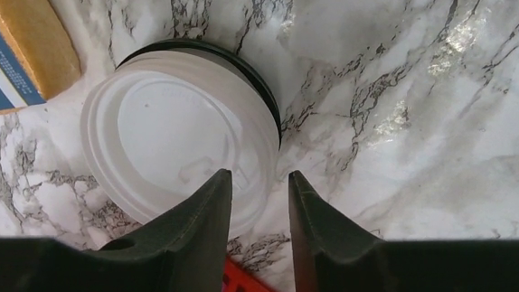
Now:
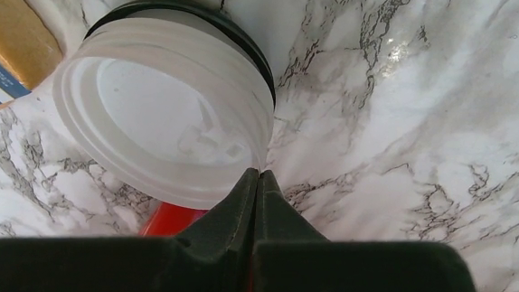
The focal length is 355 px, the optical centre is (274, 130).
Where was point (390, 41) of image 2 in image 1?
[376, 115]
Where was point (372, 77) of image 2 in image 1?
[357, 144]
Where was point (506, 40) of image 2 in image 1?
[476, 131]
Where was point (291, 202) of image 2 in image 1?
[265, 250]
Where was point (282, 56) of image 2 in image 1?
[280, 111]
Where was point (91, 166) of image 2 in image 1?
[77, 182]
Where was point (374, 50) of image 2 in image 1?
[362, 120]
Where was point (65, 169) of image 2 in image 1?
[51, 181]
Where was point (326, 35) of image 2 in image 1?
[322, 100]
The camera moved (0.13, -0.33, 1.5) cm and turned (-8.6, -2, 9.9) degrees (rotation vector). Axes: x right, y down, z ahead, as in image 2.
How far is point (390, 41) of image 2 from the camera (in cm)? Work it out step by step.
Same point in image 1: (376, 115)
Lens distortion: small
Corrected for the turn = (376, 115) rotated by (8.6, 2, -9.9) degrees = (383, 42)
Shift in x = 383 - 390 = -7 px, too small to triangulate
Depth by eye ≈ 15.9 cm
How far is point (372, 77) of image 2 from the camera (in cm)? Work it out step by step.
Same point in image 1: (357, 144)
Lens distortion: small
Corrected for the turn = (357, 144) rotated by (8.6, 2, -9.9) degrees = (367, 75)
Shift in x = 367 - 372 = -5 px, too small to triangulate
Depth by eye ≈ 17.3 cm
